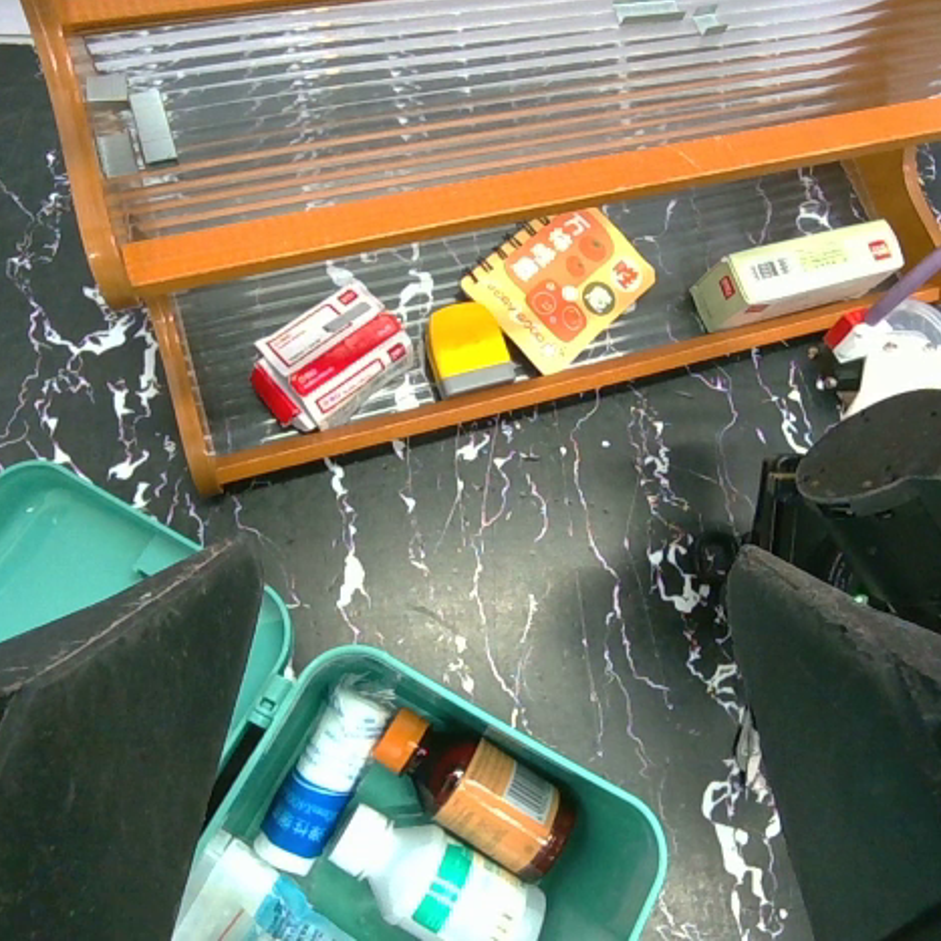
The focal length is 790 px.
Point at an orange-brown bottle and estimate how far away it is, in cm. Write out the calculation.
Pixel: (498, 804)
Edge pixels: (385, 730), (563, 847)
Span in the image = sqrt((563 - 385)^2 + (847 - 730)^2) = 213 px
Real span ≈ 9.9 cm
Depth = focal length * real span / span in the image = 790 * 9.9 / 213 = 36.7 cm
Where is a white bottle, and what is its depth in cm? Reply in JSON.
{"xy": [436, 889], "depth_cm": 34.9}
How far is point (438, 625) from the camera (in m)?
0.429
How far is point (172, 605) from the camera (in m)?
0.112
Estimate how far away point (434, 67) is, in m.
0.360
